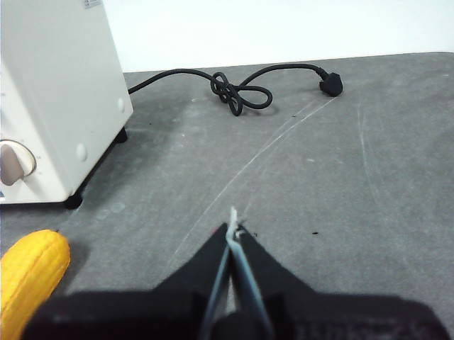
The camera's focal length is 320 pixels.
- how far to strafe and how far to raise or lower to aim at the corn located at (35,263)
- Left by 144 mm, then down by 78 mm.
- If the end effector travels 100 mm straight along where it's pointed, does it stop short of the corn located at (35,263)?
- No.
